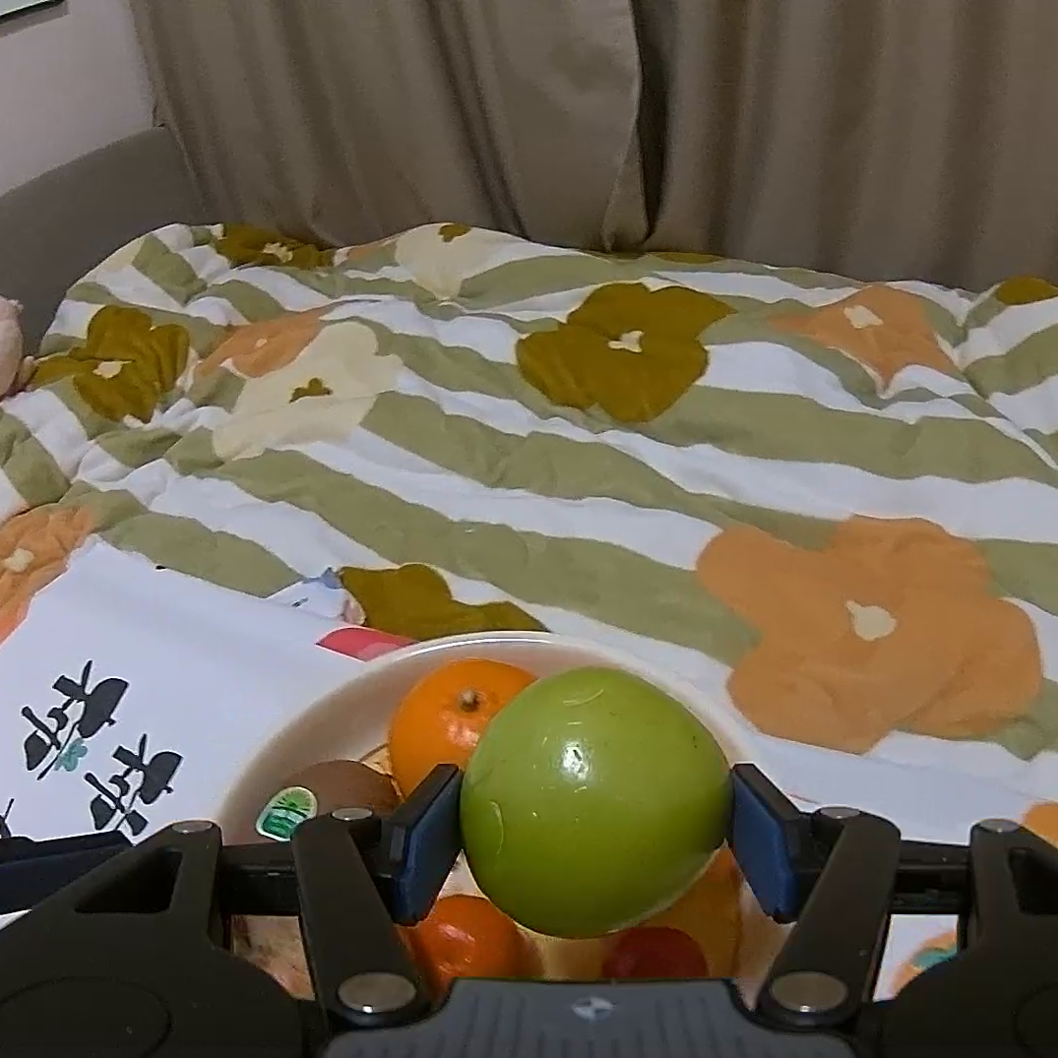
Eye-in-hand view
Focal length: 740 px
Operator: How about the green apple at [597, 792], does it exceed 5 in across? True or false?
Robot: false
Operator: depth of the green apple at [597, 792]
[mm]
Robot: 115
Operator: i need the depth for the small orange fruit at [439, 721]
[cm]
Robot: 22.6
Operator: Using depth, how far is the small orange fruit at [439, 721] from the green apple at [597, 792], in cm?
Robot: 12.1
